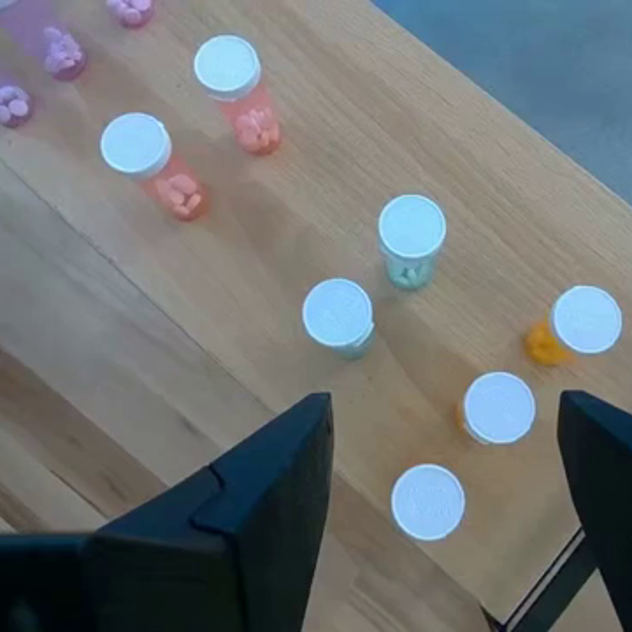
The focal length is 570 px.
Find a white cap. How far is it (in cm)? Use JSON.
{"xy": [427, 499], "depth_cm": 20.4}
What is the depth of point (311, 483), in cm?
8.6
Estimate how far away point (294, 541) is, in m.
0.078
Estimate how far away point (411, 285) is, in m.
0.277
